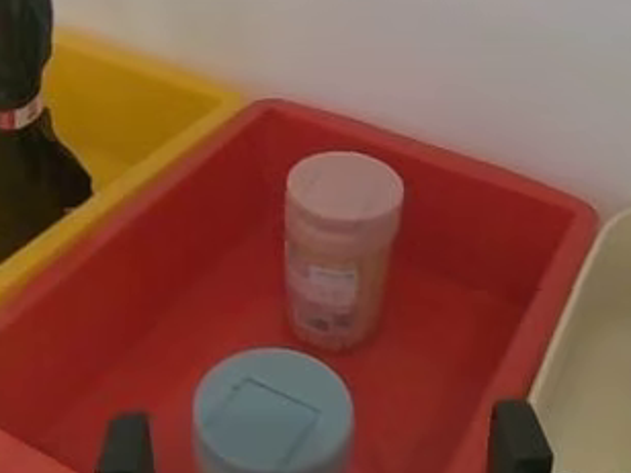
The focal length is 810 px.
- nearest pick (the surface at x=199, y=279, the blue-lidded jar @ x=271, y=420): the blue-lidded jar @ x=271, y=420
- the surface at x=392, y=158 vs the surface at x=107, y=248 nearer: the surface at x=107, y=248
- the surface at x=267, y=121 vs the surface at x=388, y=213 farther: the surface at x=267, y=121
